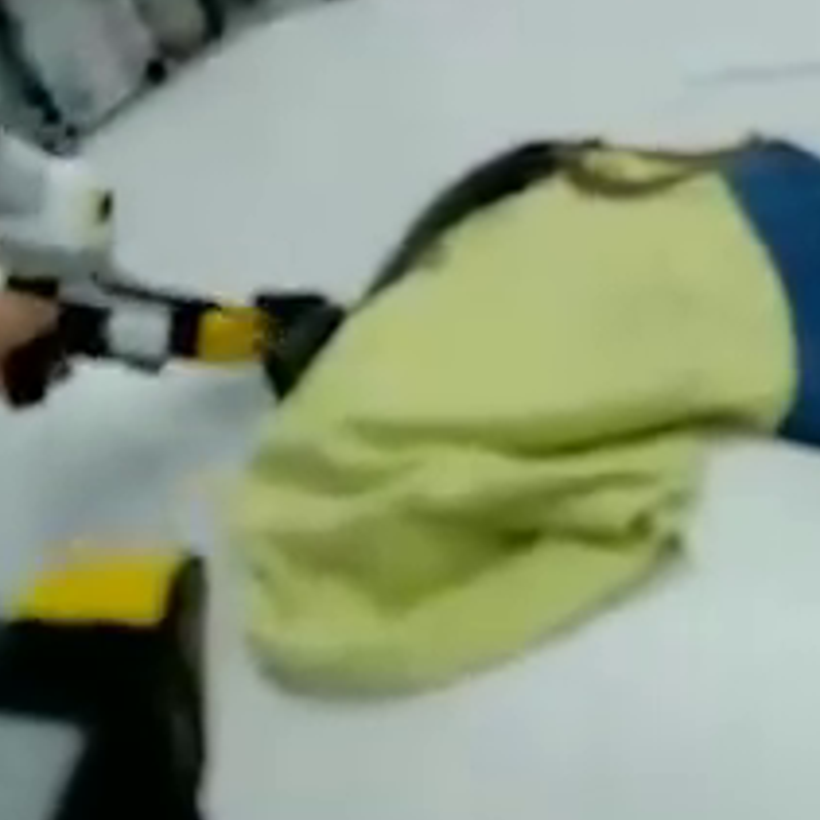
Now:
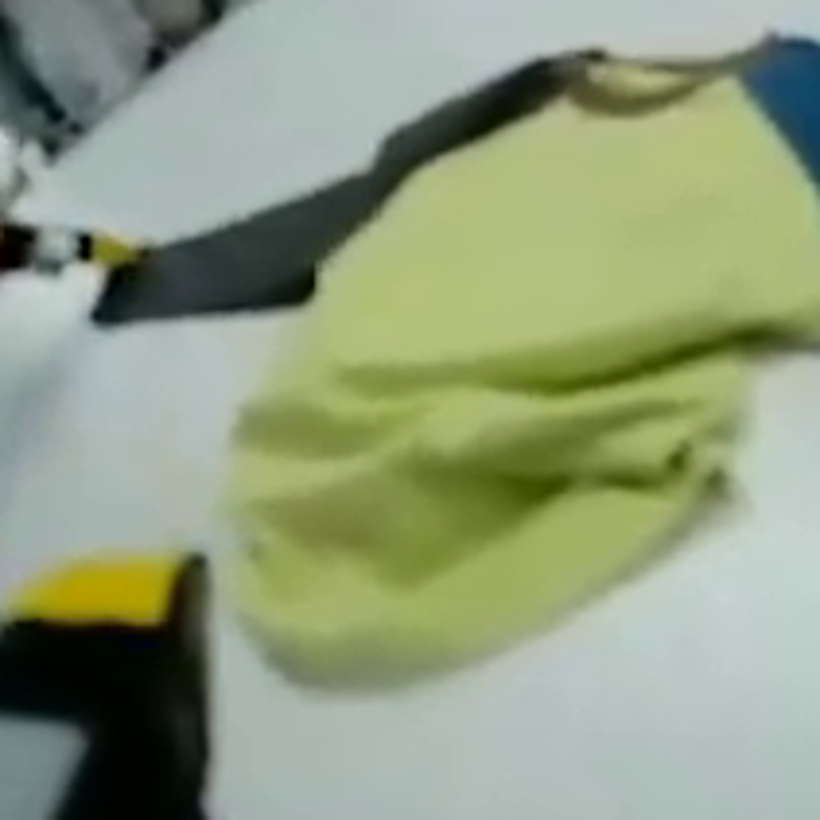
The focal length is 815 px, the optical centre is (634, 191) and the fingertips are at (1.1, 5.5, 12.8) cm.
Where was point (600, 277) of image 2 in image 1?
[581, 355]
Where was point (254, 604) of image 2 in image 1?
[257, 621]
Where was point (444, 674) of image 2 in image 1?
[428, 695]
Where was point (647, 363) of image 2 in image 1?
[615, 436]
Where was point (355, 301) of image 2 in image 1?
[365, 359]
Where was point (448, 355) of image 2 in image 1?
[444, 415]
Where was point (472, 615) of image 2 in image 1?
[454, 645]
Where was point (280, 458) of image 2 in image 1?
[288, 493]
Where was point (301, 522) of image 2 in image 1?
[304, 551]
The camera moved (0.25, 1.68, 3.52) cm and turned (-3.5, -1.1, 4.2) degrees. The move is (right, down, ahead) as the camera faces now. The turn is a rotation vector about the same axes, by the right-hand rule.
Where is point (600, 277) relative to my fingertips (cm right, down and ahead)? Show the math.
Match in image 1: (581, 355)
Lens distortion: too large to triangulate
Estimated depth ≈ 31.3 cm
Right of the camera = (x - centre x) × depth / focal length = (600 - 634) × 31.3 / 815 = -1.3 cm
Down from the camera = (y - centre y) × depth / focal length = (277 - 191) × 31.3 / 815 = 3.3 cm
Offset = (right, down, depth) - fingertips = (-1.3, 3.3, 31.3) - (1.1, 5.5, 12.8) = (-2.4, -2.2, 18.5) cm
Between the fingers? no
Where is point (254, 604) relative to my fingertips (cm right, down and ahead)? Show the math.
Match in image 1: (257, 621)
Lens distortion: large, but it mostly cancels out here
Without the rotation = (257, 621) rotated by (3.5, 1.1, -4.2) degrees = (316, 581)
Shift in x = 316 - 254 = 62 px
Pixels from centre = 316 - 634 = -318 px
Depth = (focal length × move right - pixels from centre × move ahead) / shift = (815 × 0.25 - (-318) × 3.52) / 62 = (203.75 - (-1119.36)) / 62 = 1323.11 / 62 = 21.3 cm
Right of the camera ≈ -12.0 cm
Down from the camera ≈ 13.0 cm
Offset = (right, down, depth) - fingertips = (-12.0, 13.0, 21.3) - (1.1, 5.5, 12.8) = (-13.1, 7.5, 8.5) cm
Between the fingers? no
